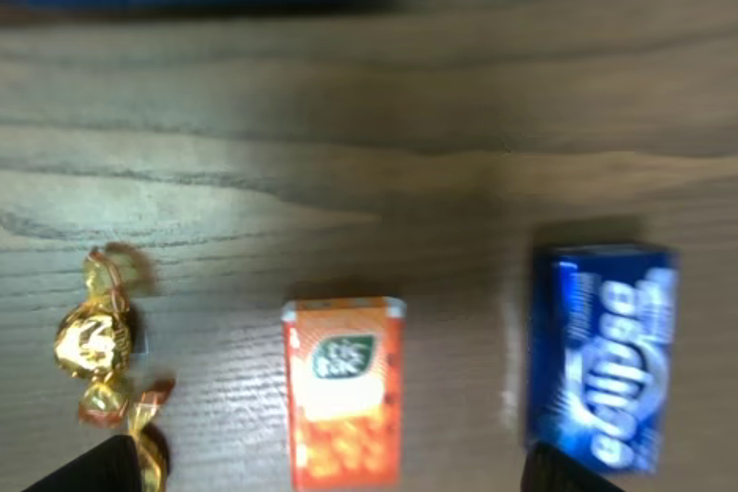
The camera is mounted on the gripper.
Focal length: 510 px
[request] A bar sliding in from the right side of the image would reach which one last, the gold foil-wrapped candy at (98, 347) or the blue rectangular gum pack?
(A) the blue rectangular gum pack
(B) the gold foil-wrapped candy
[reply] (B)
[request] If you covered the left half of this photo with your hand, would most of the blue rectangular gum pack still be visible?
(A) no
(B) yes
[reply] (B)
